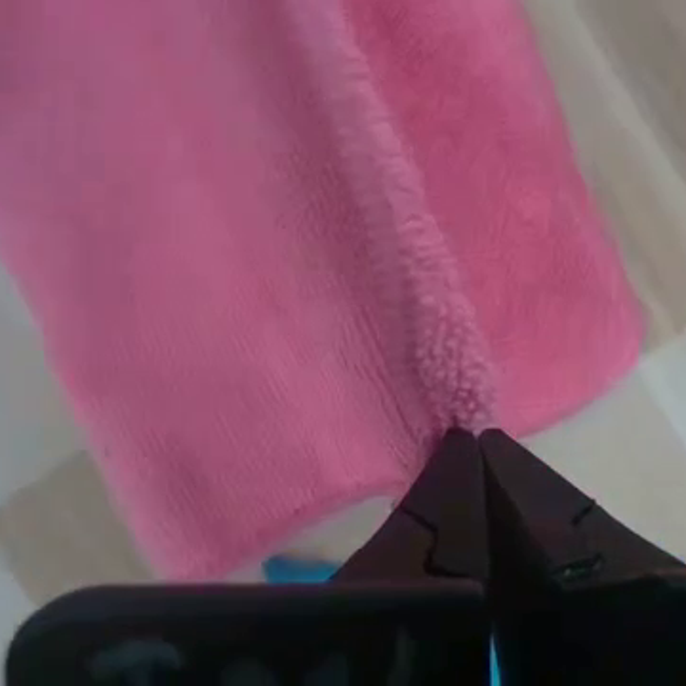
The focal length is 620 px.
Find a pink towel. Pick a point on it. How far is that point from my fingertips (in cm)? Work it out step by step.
Where the fingertips would meet: pixel (471, 450), depth ≈ 10.9 cm
Pink towel: pixel (271, 178), depth ≈ 16.0 cm
Ahead = object depth - fingertip depth = 16.0 - 10.9 = 5.1 cm
Right of the fingertips ≈ -4.7 cm
Down from the fingertips ≈ -6.2 cm
Distance = √(ahead² + right² + down²) = √(5.1² + (-4.7)² + (-6.2)²) = 9.3 cm
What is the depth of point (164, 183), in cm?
16.2
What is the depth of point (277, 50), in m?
0.155
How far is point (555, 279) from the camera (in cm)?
17.5
